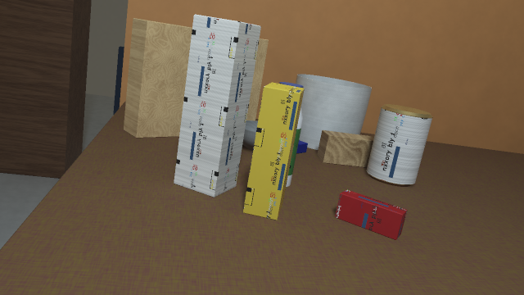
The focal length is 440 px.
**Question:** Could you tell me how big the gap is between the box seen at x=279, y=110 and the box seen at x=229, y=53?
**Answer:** approximately 0.029 m

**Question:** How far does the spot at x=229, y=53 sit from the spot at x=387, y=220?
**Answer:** approximately 0.236 m

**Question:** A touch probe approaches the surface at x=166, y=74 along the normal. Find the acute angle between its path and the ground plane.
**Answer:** approximately 0 deg

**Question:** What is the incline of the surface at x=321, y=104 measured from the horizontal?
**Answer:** approximately 89 deg

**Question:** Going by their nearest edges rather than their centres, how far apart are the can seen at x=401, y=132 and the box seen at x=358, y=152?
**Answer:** approximately 0.010 m

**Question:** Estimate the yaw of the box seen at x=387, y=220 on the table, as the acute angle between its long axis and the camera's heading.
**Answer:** approximately 60 deg

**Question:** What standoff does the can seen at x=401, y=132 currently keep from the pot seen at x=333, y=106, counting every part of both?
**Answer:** approximately 0.086 m

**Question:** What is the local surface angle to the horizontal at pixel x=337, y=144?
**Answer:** approximately 90 deg

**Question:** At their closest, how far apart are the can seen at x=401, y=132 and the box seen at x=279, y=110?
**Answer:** approximately 0.210 m

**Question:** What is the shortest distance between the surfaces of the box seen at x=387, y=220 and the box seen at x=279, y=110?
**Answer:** approximately 0.060 m

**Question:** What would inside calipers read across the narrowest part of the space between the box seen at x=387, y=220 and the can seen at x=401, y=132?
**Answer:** approximately 0.168 m

